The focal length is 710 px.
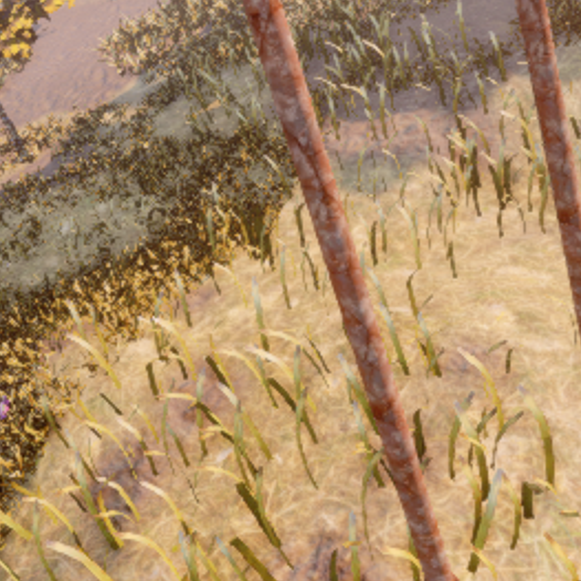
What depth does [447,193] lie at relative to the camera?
39.0 feet

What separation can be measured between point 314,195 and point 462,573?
4093 millimetres

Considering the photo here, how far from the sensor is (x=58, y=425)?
898 centimetres

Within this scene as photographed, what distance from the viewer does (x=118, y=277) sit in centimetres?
1141

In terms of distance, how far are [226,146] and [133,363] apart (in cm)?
643

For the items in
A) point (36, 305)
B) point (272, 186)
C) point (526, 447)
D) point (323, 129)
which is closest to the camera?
point (526, 447)

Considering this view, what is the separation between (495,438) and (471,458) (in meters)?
0.29

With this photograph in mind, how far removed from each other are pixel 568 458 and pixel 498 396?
74 cm

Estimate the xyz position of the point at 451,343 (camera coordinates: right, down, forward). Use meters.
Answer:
(1.67, 0.50, 8.17)

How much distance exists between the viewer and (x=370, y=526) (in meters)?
6.66

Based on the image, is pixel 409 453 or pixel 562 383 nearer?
pixel 409 453

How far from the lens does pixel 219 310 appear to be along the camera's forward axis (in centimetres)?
1020

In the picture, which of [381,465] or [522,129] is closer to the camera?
[381,465]

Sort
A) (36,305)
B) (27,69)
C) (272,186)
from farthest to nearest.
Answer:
(27,69)
(272,186)
(36,305)

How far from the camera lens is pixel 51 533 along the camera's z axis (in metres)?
7.91

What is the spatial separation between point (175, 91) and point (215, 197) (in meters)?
7.44

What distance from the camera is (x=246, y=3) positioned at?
2.80m

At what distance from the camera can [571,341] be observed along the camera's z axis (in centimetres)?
791

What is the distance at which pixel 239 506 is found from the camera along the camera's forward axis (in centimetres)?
745

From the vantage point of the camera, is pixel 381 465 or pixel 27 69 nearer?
pixel 381 465

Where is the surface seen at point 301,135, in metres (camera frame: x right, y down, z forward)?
(0.04, -0.69, 3.07)

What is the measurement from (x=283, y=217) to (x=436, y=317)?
4512mm

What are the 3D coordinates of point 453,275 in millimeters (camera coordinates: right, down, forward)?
(2080, -283, 9855)
